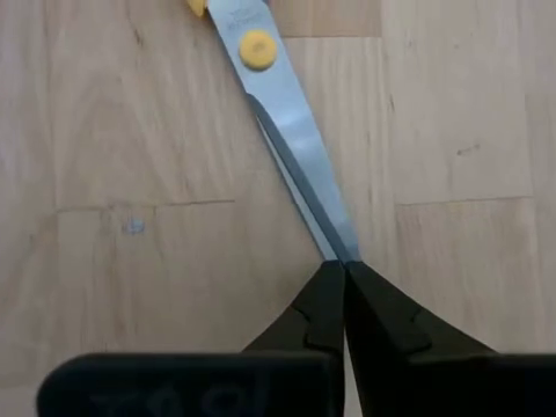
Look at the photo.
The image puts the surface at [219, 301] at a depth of 0.100 metres.
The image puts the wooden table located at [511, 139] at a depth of 0.106 metres.
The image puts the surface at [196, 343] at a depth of 0.100 metres.
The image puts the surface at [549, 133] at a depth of 0.107 metres.
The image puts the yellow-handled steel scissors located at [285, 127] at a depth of 0.098 metres.
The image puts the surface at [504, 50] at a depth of 0.106 metres.
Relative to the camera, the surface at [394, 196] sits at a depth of 0.104 metres.
